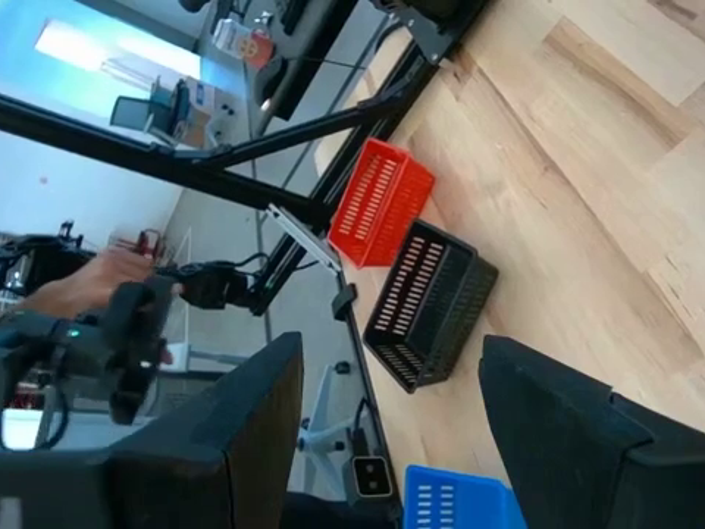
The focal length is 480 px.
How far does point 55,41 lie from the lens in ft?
15.435

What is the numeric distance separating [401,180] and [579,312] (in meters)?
0.256

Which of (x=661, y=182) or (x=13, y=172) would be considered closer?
(x=661, y=182)

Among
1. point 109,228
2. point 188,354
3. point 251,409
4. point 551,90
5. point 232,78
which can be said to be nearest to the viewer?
point 251,409

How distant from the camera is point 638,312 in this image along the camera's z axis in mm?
352

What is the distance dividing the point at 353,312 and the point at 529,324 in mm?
300

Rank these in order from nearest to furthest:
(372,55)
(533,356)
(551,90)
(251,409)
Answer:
(251,409), (533,356), (551,90), (372,55)

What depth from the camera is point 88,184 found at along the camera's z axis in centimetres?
502.9

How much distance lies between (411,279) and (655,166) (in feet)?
0.861

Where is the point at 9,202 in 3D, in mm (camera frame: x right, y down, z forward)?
(-3507, -638, 4835)

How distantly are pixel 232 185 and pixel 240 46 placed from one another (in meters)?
0.484

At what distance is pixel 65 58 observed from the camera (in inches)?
187.57

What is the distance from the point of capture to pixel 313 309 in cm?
249.6

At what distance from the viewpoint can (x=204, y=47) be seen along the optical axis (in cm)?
514.4

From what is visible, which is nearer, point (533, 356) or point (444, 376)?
point (533, 356)

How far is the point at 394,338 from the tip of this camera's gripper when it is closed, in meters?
0.461

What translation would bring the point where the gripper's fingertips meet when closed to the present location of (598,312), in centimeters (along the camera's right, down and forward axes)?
(18.6, 1.9, 26.9)

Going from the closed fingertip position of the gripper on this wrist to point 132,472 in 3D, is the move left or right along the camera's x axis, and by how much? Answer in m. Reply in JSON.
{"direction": "left", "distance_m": 0.028}

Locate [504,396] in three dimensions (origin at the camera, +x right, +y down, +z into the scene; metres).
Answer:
(0.029, 0.025, 0.091)

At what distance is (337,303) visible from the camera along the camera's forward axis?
2.338 feet

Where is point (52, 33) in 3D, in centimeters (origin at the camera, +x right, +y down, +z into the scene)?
(-296.6, -228.5, 468.1)

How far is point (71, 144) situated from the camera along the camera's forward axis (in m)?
0.607

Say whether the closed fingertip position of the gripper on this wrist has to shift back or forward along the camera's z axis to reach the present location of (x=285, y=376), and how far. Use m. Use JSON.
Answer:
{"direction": "back", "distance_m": 0.025}

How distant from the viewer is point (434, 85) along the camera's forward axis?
25.23 inches

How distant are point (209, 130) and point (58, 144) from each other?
474.0 centimetres

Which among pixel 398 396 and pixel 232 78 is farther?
pixel 232 78

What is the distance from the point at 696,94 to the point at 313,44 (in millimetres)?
727
